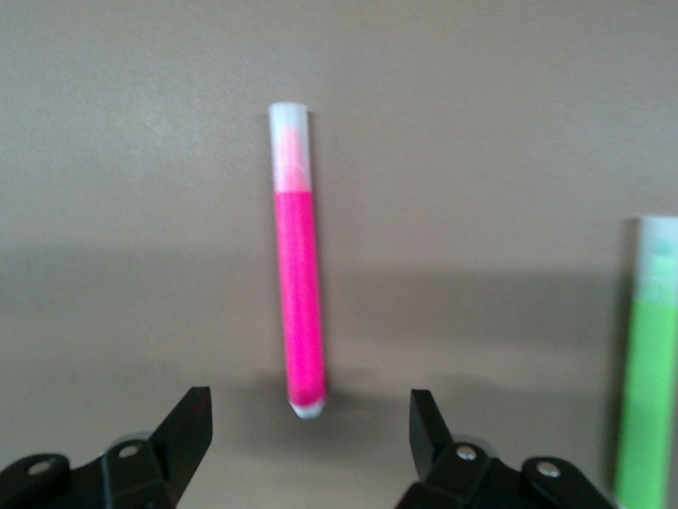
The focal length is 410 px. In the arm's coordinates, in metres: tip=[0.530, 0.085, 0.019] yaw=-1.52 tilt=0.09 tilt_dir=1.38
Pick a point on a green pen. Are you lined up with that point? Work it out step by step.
Green pen: at (646, 371)
Going straight down, the gripper lands at: (319, 389)
Gap right in the picture ≈ 0.138 m
Gap up in the picture ≈ 0.009 m
Picture right, in the arm's axes = (cos(yaw), sin(yaw)) = (cos(-1.52), sin(-1.52)) = (0.051, -0.999)
Picture up, in the arm's axes = (-sin(yaw), cos(yaw)) = (0.999, 0.051)
Move = gap right × picture right + gap up × picture up = 0.138 × (0.051, -0.999) + 0.009 × (0.999, 0.051) = (0.016, -0.137) m
Goal = tip + move = (0.530, 0.085) + (0.016, -0.137) = (0.546, -0.052) m
Distance to move = √(0.016² + (-0.137)²) = 0.138 m
Lined up (within 0.02 m)? 0.138 ≥ 0.02, so no
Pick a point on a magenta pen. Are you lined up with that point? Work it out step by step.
Magenta pen: at (296, 265)
Going straight down, the gripper lands at: (319, 389)
Gap right in the picture ≈ -0.009 m
Gap up in the picture ≈ 0.055 m
Picture right, in the arm's axes = (cos(yaw), sin(yaw)) = (cos(-1.52), sin(-1.52)) = (0.051, -0.999)
Picture up, in the arm's axes = (-sin(yaw), cos(yaw)) = (0.999, 0.051)
Move = gap right × picture right + gap up × picture up = -0.009 × (0.051, -0.999) + 0.055 × (0.999, 0.051) = (0.054, 0.012) m
Goal = tip + move = (0.530, 0.085) + (0.054, 0.012) = (0.584, 0.097) m
Distance to move = √(0.054² + 0.012²) = 0.055 m
Lined up (within 0.02 m)? 0.055 ≥ 0.02, so no
